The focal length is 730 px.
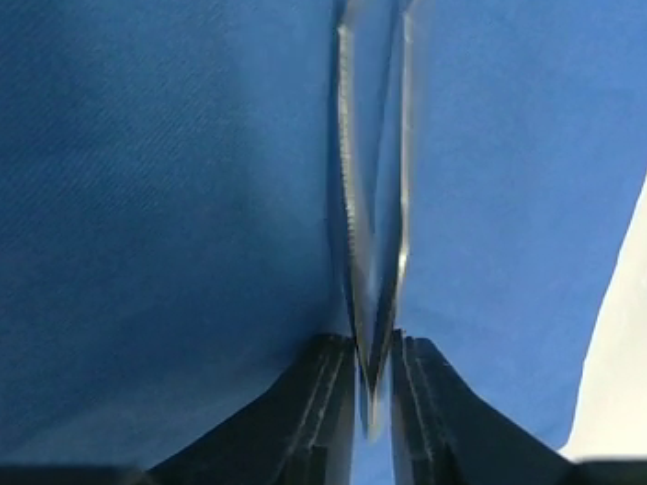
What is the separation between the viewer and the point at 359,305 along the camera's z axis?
0.468 ft

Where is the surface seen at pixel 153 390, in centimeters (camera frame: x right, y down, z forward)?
(-2.9, 2.5, 12.5)

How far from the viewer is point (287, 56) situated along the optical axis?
0.10 metres

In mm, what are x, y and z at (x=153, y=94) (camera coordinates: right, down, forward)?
(-21, -19, 93)

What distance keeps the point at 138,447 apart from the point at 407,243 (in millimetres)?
63

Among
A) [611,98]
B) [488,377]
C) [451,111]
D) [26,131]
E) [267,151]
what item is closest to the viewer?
[26,131]

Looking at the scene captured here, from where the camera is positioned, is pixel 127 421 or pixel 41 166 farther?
pixel 127 421

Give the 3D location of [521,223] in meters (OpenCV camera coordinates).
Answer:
(0.048, -0.005, 0.175)

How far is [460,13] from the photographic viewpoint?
0.390 ft

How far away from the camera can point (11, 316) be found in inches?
3.93

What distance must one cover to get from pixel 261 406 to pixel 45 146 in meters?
0.04

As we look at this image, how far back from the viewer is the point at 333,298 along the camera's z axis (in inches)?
5.51

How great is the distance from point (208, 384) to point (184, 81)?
0.197 feet

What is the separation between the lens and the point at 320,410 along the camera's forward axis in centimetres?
10.3

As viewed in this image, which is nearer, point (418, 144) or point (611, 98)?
point (418, 144)

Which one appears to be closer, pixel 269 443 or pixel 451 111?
pixel 269 443

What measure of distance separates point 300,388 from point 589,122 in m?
0.10

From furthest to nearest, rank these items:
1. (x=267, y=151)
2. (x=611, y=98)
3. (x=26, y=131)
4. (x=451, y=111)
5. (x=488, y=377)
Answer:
(x=488, y=377)
(x=611, y=98)
(x=451, y=111)
(x=267, y=151)
(x=26, y=131)

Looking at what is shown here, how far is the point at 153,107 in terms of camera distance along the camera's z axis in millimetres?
94

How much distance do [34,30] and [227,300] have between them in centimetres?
5.5

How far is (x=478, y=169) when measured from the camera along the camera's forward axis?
0.485 ft

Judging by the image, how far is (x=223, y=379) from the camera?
0.13 m

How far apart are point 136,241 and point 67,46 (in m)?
0.03
